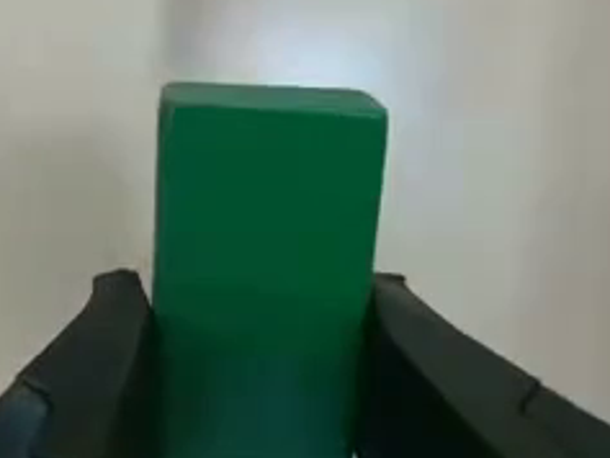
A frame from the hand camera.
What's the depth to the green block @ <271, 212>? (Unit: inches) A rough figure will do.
4
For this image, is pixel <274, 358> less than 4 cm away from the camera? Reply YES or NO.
NO
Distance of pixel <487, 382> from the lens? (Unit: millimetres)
79
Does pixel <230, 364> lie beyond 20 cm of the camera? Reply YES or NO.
NO
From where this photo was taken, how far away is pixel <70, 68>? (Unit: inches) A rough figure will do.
7
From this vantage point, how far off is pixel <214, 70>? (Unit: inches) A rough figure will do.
7
